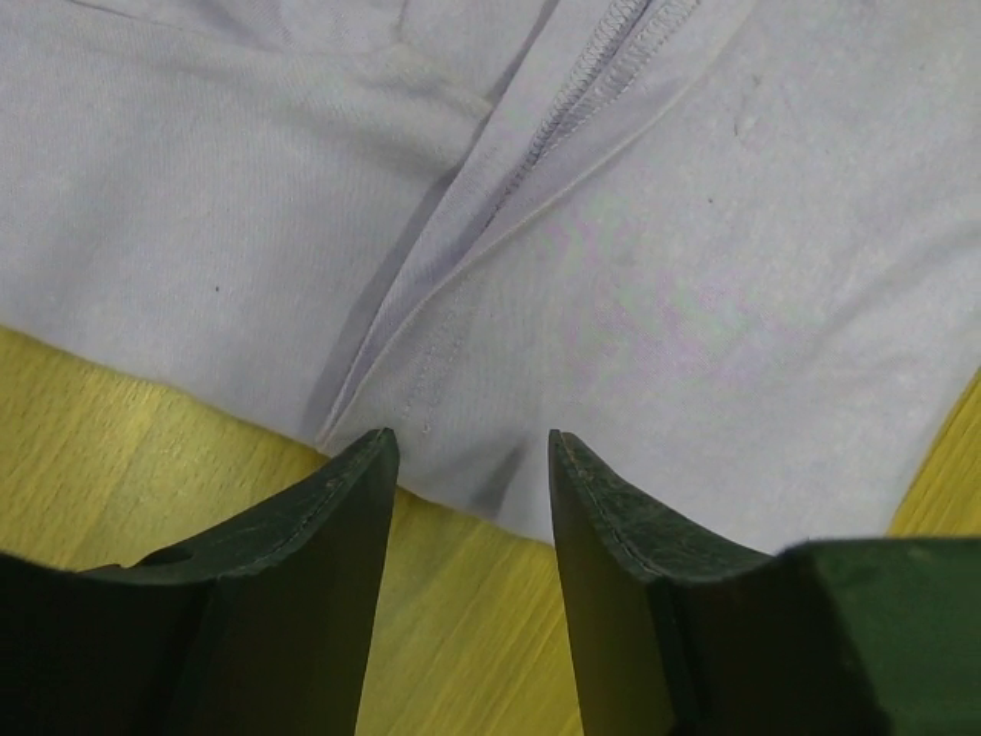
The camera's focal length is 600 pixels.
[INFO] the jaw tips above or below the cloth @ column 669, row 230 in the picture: below
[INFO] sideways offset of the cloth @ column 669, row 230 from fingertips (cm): 5.9 to the right
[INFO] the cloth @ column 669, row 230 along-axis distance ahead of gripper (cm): 6.7
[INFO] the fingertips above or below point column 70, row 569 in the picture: above
